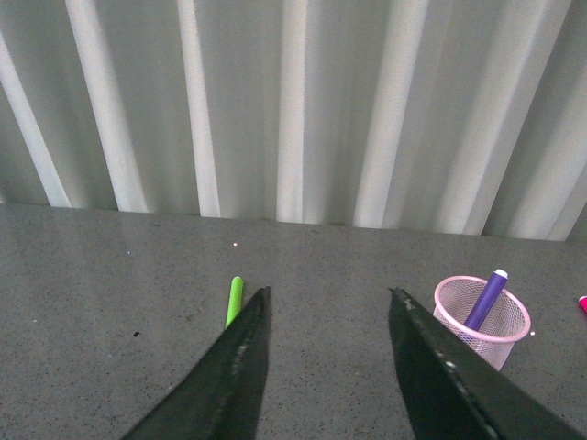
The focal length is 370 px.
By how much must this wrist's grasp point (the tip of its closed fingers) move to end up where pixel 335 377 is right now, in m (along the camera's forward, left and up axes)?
(0.296, -0.036, -0.144)

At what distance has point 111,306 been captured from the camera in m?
0.47

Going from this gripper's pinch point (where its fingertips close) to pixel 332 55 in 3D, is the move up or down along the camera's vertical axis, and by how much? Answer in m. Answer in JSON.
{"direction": "up", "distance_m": 0.267}

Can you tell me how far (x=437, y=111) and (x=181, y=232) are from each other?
0.48m

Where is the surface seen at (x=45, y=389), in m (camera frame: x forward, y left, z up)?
(0.370, 0.253, -0.167)

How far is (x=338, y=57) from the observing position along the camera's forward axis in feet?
1.75

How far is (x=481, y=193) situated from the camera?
63.1 centimetres

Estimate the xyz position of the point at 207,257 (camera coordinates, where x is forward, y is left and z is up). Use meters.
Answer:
(0.579, 0.136, -0.050)

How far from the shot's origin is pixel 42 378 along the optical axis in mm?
381

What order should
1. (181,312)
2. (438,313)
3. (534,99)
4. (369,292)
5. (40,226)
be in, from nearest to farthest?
(438,313) → (181,312) → (369,292) → (534,99) → (40,226)

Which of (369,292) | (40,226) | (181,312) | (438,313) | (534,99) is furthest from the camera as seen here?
(40,226)

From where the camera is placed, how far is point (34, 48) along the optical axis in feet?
1.79

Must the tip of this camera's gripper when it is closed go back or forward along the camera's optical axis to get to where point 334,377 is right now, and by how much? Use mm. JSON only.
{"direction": "forward", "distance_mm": 296}

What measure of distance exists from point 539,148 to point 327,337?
19.32 inches

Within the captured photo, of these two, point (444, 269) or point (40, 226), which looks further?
point (40, 226)

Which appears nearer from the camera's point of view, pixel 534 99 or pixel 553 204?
pixel 534 99

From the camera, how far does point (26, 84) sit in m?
0.55

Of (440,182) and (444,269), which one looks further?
(440,182)

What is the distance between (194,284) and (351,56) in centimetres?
40.7

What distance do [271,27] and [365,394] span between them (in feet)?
1.64

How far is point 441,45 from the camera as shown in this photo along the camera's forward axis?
525mm

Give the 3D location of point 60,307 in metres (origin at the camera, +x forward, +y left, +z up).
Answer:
(0.470, 0.301, -0.106)

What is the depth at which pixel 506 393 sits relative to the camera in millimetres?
62

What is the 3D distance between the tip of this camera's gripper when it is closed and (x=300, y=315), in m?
0.39

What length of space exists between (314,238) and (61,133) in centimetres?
47.0

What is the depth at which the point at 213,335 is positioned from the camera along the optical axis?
1.443ft

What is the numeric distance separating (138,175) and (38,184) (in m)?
0.23
